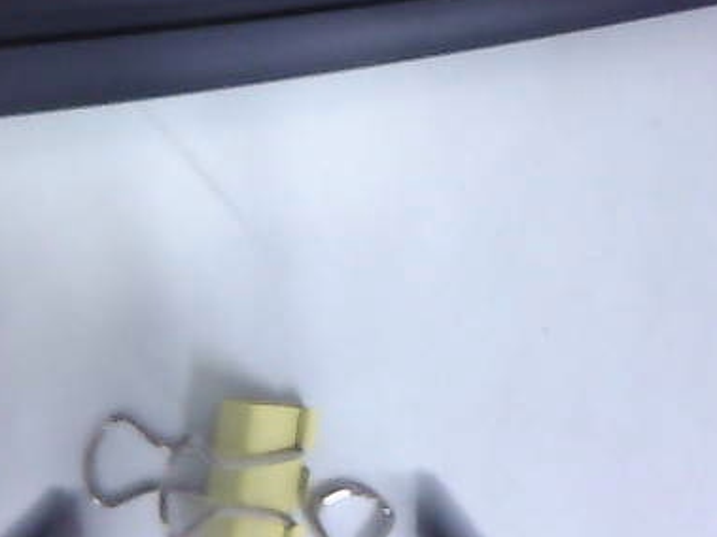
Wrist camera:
[request] What is the current distance between the fingertips and the small yellow binder clip at (254, 485)? Answer in cm.
[reply] 4.6 centimetres
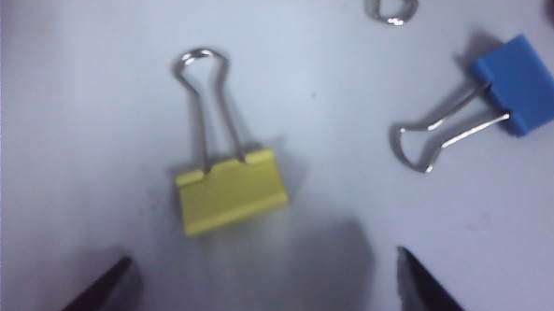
[request] What is the current distance between the fingertips and the blue clip at (520, 97)? Answer in cm.
[reply] 8.0 centimetres
